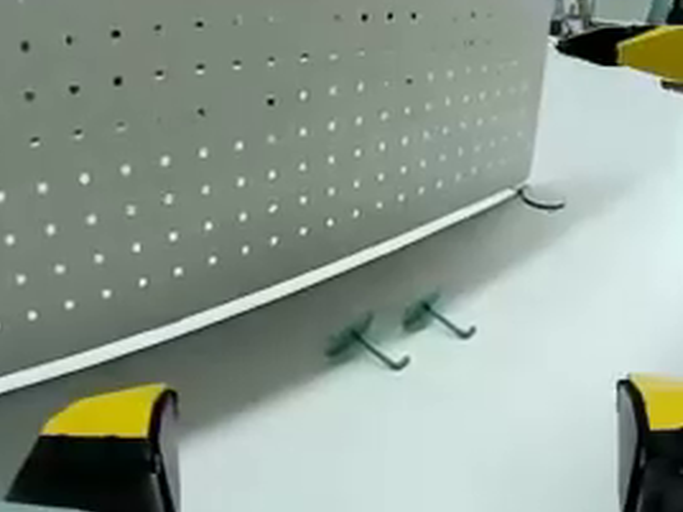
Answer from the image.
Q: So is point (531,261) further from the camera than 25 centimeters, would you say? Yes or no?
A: yes
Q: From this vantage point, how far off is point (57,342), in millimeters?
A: about 310 millimeters
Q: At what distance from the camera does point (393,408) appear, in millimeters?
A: about 319 millimeters
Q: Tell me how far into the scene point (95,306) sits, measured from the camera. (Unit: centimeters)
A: about 31.9 centimeters
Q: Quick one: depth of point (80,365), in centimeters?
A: about 33.0 centimeters
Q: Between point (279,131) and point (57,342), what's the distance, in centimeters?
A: about 20.6 centimeters
